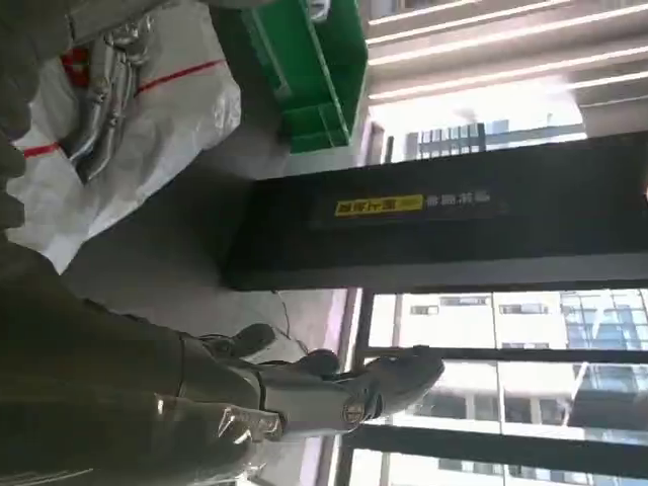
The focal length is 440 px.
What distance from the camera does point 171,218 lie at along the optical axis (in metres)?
0.373

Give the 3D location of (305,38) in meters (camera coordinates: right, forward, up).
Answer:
(-0.022, 0.523, 0.244)

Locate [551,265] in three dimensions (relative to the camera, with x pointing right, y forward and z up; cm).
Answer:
(18.1, 34.8, -1.8)

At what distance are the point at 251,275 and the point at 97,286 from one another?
0.162 m

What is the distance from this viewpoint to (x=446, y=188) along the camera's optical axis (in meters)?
0.412

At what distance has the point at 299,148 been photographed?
2.087 feet

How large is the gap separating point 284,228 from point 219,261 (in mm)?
73

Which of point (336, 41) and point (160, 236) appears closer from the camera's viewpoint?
point (160, 236)

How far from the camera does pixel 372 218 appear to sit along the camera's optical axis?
0.420 m

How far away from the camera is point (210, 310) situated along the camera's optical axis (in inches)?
16.44

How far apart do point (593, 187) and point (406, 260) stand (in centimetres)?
16.6

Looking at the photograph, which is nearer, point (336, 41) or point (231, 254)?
point (231, 254)

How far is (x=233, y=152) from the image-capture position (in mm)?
474

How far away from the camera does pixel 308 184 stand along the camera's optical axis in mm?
484

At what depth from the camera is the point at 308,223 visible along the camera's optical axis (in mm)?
445

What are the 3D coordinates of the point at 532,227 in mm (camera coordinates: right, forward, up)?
(170, 357, 13)

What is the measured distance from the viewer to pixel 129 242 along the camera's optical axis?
325mm

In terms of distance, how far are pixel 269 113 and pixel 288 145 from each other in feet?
0.199

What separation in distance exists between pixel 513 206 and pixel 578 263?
0.226 feet

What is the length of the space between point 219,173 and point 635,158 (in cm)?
37.9
